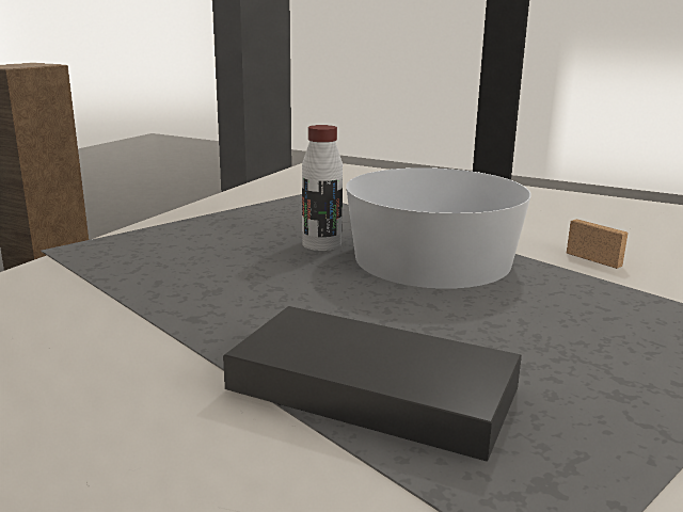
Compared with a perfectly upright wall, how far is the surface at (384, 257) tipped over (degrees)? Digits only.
9
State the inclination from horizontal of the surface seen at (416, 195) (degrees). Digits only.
82
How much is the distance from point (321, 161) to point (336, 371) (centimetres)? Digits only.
31.3
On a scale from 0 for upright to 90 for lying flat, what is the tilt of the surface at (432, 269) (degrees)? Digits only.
9
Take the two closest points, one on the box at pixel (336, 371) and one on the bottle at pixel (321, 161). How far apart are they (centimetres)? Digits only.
20.3
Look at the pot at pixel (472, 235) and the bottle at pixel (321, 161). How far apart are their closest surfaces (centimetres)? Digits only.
1.1
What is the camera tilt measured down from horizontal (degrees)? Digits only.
20
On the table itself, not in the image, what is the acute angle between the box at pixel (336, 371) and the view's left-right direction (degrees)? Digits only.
25
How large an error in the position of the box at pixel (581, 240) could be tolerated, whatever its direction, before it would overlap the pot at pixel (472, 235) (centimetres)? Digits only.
6.4
